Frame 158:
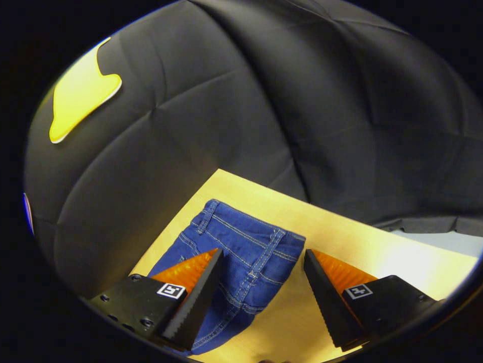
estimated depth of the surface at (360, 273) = 7 cm
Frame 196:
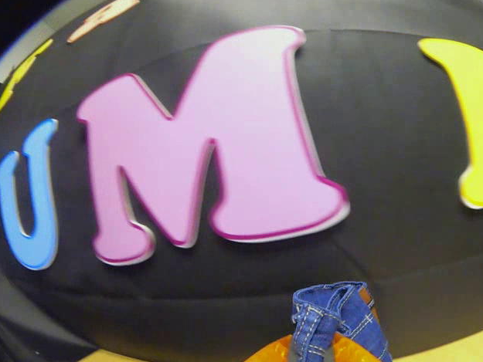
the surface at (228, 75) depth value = 35 cm
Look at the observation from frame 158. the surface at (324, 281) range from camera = 7 cm
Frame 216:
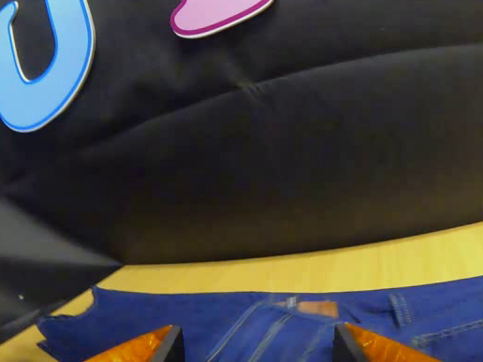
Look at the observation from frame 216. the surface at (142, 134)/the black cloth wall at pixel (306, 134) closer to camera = The black cloth wall at pixel (306, 134)
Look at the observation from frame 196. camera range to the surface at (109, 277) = 43 cm
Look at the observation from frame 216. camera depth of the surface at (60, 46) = 33 cm
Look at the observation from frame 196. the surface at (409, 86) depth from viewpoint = 29 cm
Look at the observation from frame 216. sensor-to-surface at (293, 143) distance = 32 cm
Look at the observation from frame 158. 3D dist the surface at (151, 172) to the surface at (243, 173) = 25 cm
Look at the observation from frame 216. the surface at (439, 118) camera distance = 25 cm
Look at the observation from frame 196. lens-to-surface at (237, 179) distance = 36 cm
